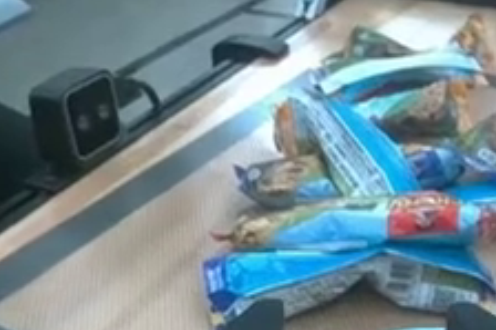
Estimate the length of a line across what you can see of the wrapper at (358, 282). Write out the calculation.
Actual size ≈ 12.3 cm
Endpoints: (207, 289), (490, 276)
Size in the image = √((490 − 207)² + (289 − 276)²) = 283 px
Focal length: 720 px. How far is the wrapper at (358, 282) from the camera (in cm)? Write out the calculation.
Depth = focal length × actual size ÷ size in the image = 720 × 12.3 ÷ 283 = 31.3 cm
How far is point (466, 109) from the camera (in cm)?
47.8
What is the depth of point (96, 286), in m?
0.336
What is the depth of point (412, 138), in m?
0.455
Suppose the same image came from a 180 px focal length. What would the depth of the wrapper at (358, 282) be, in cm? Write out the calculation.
Depth = focal length × actual size ÷ size in the image = 180 × 12.3 ÷ 283 = 7.8 cm
